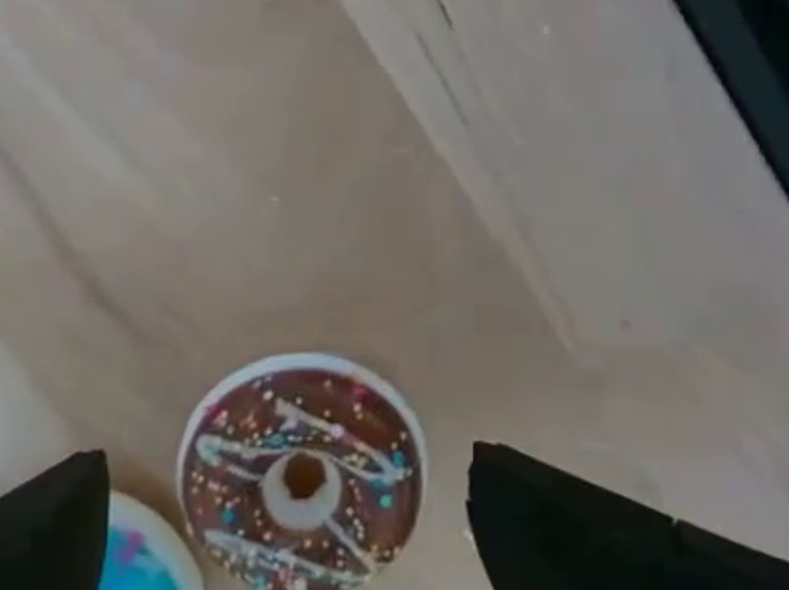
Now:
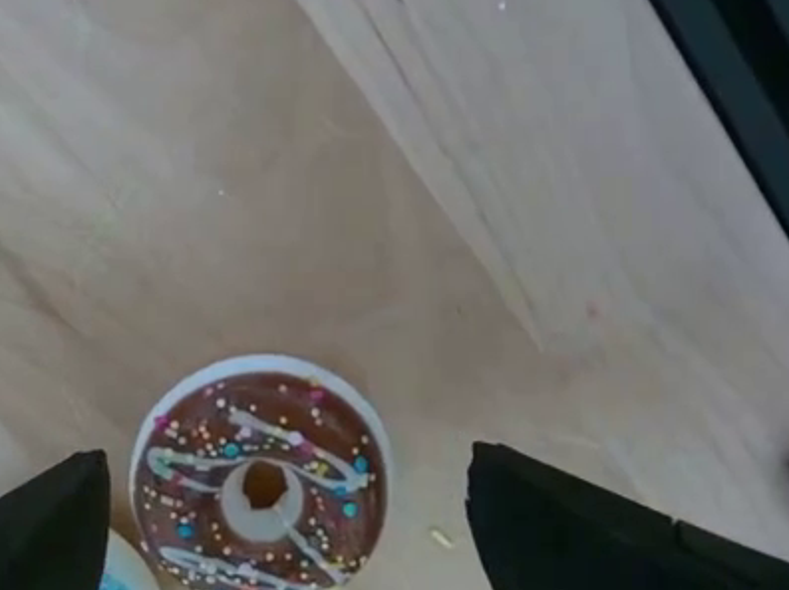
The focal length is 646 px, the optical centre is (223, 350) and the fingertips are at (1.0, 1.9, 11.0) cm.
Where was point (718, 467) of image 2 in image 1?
[745, 477]
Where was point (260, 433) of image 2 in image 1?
[305, 425]
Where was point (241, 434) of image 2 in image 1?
[286, 425]
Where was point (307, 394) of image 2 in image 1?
[349, 390]
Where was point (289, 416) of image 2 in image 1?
[332, 409]
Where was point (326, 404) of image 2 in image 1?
[368, 400]
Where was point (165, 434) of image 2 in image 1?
[215, 422]
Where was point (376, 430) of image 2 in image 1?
[413, 426]
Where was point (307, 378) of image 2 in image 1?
[349, 376]
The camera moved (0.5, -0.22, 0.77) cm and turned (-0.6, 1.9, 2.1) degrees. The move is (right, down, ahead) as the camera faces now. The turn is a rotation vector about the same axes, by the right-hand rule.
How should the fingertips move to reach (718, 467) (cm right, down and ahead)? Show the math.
Match in image 1: (745, 477)
Lens distortion: small, but the shift is too small to rely on once the turn is undone
Depth ≈ 12.5 cm
Right of the camera = (x − centre x) × depth ÷ focal length = (718 − 223) × 12.5 ÷ 646 = 9.6 cm
Down from the camera = (y − centre y) × depth ÷ focal length = (467 − 350) × 12.5 ÷ 646 = 2.3 cm
From the fingertips = (right, down, depth) − fingertips = (9.6, 2.3, 12.5) − (1.0, 1.9, 11.0) = (8.6, 0.4, 1.5) cm
Between the fingers? no
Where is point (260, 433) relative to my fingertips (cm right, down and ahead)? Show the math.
Match in image 1: (305, 425)
Lens distortion: small
With the camera's turn undone = (305, 425) rotated by (0.6, -1.9, -2.1) degrees = (286, 415)
Disparity in x = 286 − 260 = 26 px
Pixels from centre = 286 − 223 = 63 px
Depth = (focal length × move right − pixels from centre × move ahead) ÷ disparity = (646 × 0.5 − 63 × 0.77) ÷ 26 = (323 − 48.51) ÷ 26 = 274.49 ÷ 26 = 10.6 cm
Right of the camera = (x − centre x) × depth ÷ focal length = (260 − 223) × 10.6 ÷ 646 = 0.6 cm
Down from the camera = (y − centre y) × depth ÷ focal length = (433 − 350) × 10.6 ÷ 646 = 1.4 cm
From the fingertips = (right, down, depth) − fingertips = (0.6, 1.4, 10.6) − (1.0, 1.9, 11.0) = (-0.4, -0.5, -0.4) cm
Between the fingers? yes
